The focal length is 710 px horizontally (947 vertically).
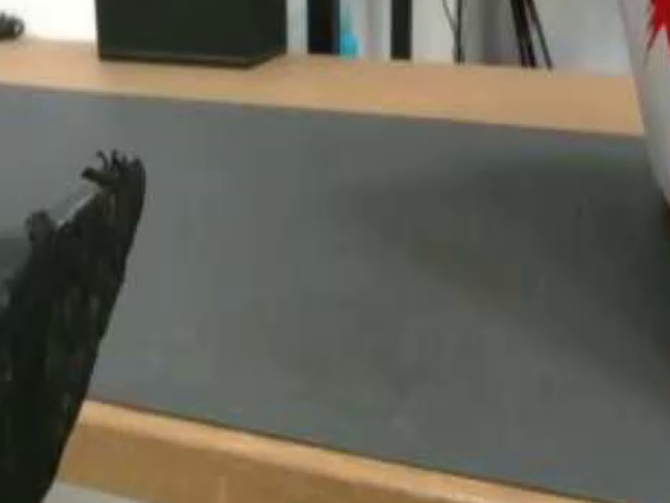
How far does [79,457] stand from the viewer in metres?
0.297

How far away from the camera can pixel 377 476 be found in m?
0.259

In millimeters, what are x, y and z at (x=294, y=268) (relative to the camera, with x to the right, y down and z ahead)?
(-20, 6, 378)

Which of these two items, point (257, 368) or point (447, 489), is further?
point (257, 368)

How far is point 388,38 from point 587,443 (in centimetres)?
140.9

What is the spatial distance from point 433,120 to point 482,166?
0.382ft

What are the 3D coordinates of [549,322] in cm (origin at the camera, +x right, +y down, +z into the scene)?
(10.1, 2.5, 32.9)

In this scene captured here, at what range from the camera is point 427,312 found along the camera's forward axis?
1.113ft

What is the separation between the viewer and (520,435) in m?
0.268

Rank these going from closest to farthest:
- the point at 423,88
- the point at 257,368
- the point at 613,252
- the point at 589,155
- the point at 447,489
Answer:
the point at 447,489 → the point at 257,368 → the point at 613,252 → the point at 589,155 → the point at 423,88

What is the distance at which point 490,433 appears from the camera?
27.1cm

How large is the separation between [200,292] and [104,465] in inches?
3.34

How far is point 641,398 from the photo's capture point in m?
0.283

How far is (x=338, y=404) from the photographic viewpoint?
286mm

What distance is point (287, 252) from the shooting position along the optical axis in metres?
0.395

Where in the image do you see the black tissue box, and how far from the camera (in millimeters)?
(190,8), 824 millimeters

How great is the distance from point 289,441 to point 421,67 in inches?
24.47

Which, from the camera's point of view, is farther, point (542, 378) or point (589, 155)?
point (589, 155)
